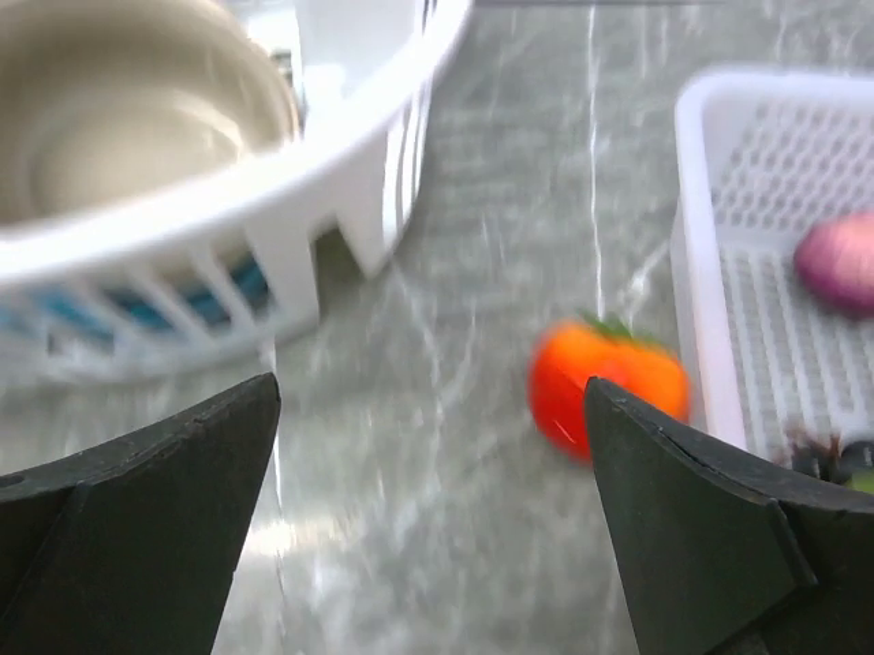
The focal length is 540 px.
forward distance from the jaw tips along the gripper's pointing direction to the purple onion = 140 mm.
range to the white tray at 774,146 from gripper tips = 271 mm.
side shift to align with the purple onion = 220 mm to the right.
